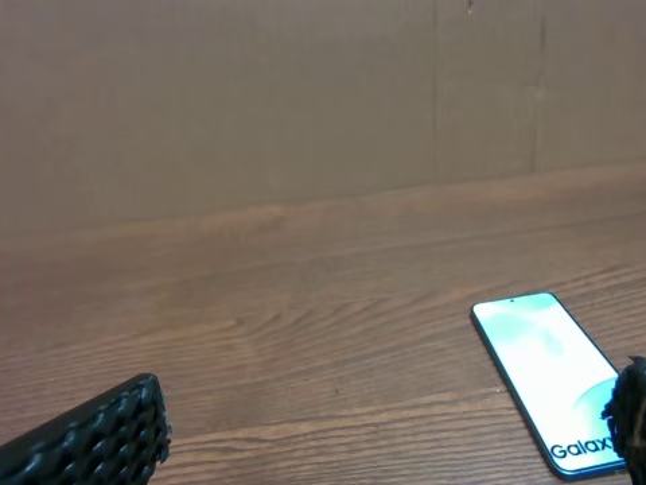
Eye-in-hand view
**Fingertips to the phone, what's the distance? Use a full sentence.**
Measured at the fingertips, my distance to the phone is 0.250 m.

